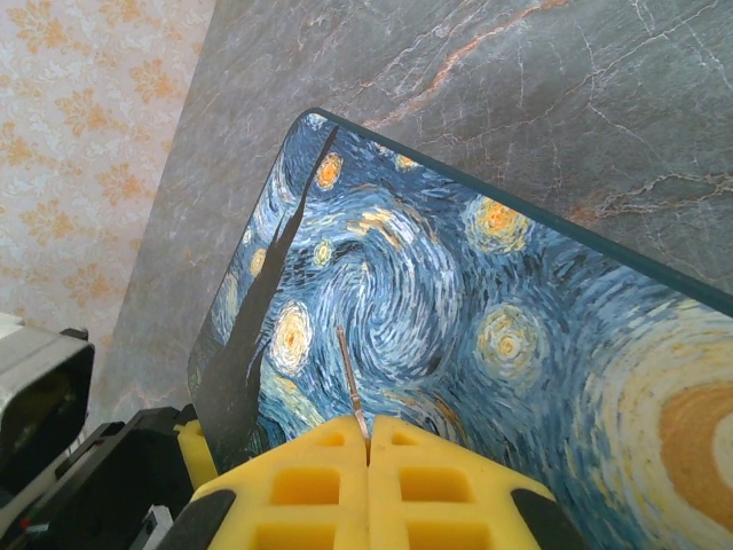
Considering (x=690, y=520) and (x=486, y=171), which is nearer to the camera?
(x=690, y=520)

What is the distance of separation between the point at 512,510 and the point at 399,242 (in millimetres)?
69

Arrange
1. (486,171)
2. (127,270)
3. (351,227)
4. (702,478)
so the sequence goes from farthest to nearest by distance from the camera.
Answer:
(127,270) → (486,171) → (351,227) → (702,478)

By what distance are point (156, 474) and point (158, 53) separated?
0.570m

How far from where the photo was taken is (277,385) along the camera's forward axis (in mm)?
140

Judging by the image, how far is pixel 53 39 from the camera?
0.518 metres

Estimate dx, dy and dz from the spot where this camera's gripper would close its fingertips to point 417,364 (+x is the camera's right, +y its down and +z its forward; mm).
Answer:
(10, -14, 9)

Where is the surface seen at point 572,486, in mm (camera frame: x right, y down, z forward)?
(34, 37, 76)

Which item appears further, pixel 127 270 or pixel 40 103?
pixel 127 270

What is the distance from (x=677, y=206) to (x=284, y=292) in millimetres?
127

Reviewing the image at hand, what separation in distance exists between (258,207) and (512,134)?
0.110m

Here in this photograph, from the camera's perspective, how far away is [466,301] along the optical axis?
0.096 metres

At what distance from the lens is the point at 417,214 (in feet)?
0.365

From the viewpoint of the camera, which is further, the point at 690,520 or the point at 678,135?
the point at 678,135

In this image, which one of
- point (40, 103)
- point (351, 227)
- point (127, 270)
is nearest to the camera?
point (351, 227)

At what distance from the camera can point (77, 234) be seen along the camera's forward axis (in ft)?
1.883

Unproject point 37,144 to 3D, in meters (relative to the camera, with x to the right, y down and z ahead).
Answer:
(-0.399, -0.151, 0.529)

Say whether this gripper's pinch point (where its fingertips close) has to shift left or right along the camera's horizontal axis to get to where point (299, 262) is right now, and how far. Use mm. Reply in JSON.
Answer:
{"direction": "left", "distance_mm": 24}

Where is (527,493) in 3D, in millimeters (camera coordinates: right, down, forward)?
(22, 31, 63)

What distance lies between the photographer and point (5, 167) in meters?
0.515

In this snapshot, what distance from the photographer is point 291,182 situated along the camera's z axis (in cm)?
16.2

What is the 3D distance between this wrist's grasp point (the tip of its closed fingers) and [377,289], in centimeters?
3.8

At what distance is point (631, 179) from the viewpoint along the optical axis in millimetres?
149

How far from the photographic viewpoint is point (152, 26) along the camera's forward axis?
1.889ft

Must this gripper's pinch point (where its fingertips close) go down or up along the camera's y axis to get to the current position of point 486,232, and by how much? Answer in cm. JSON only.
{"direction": "up", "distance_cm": 4.4}

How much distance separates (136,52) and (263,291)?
0.567m
